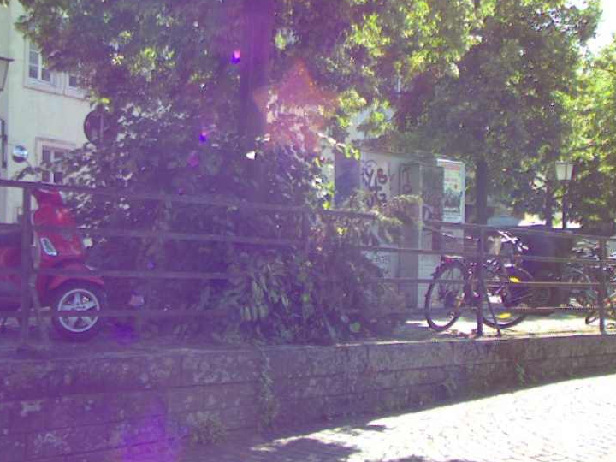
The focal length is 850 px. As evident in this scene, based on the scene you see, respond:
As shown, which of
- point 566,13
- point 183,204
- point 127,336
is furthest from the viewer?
point 566,13

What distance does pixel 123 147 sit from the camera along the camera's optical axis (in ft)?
23.9

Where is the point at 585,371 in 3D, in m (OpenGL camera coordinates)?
(2.80, -1.40, -9.44)

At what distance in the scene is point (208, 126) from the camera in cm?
723

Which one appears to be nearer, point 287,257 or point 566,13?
point 287,257

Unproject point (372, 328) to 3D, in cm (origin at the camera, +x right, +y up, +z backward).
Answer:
(56, -85, -797)

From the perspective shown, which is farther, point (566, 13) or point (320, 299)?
point (566, 13)

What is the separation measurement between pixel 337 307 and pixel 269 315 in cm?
85

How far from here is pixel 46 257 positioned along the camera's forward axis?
19.5 ft

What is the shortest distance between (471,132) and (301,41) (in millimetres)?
9450

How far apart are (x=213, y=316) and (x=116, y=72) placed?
968cm

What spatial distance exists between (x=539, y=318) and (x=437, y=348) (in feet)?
14.8

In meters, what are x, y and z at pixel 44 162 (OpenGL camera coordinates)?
(-2.38, 0.60, -7.39)

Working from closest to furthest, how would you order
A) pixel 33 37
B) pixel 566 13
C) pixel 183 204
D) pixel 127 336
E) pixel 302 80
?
pixel 127 336
pixel 183 204
pixel 33 37
pixel 302 80
pixel 566 13

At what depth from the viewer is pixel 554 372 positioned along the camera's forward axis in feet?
29.3

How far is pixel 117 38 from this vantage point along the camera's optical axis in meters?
12.6

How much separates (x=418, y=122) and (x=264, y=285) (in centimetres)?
1425

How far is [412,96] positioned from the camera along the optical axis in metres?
20.5

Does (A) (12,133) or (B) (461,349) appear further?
(A) (12,133)

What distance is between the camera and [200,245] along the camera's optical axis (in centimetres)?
700

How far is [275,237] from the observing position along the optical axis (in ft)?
22.6

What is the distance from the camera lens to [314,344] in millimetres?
6539

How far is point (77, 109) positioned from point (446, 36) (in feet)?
45.9
